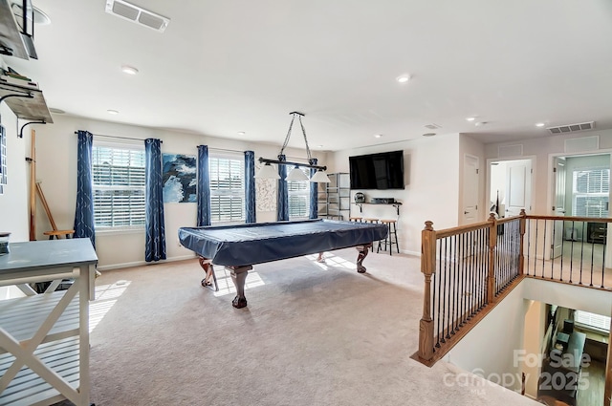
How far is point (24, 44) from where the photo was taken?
142 centimetres

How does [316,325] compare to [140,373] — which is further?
[316,325]

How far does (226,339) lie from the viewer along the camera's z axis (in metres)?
2.40

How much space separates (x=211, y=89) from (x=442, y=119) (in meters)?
3.39

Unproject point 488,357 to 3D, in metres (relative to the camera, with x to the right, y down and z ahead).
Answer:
(1.97, 1.68, 2.93)

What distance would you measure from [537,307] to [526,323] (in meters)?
0.35

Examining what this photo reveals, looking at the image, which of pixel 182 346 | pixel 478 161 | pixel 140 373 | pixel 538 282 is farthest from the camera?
pixel 478 161

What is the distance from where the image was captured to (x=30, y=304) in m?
1.73

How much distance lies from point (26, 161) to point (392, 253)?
6.29 m

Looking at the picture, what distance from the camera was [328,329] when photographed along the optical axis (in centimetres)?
260

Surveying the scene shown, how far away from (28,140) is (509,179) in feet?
29.7

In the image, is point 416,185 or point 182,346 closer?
point 182,346

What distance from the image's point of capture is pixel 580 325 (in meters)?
6.27

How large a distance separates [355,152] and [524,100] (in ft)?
13.1

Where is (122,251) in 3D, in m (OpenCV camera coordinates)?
(-3.19, 0.85, 4.72)

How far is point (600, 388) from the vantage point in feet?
15.5

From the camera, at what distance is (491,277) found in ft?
10.3

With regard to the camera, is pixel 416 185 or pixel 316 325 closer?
pixel 316 325

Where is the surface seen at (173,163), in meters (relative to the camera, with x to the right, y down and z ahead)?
(-2.53, -0.75, 5.17)

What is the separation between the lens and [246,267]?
3.07m

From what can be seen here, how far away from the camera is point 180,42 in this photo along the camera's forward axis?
2.12 metres

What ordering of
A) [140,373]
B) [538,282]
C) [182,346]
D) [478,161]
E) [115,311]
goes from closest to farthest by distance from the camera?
[140,373] < [182,346] < [115,311] < [538,282] < [478,161]

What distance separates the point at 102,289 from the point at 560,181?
8263mm
